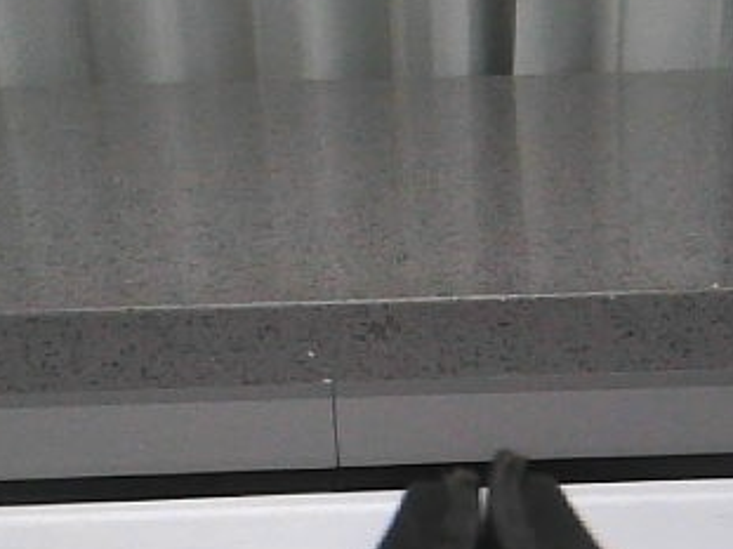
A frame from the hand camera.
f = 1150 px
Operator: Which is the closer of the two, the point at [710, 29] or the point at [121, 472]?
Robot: point at [121, 472]
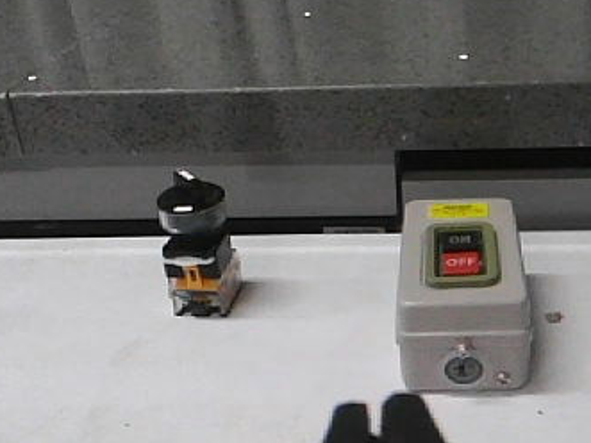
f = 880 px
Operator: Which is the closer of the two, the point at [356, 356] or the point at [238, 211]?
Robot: point at [356, 356]
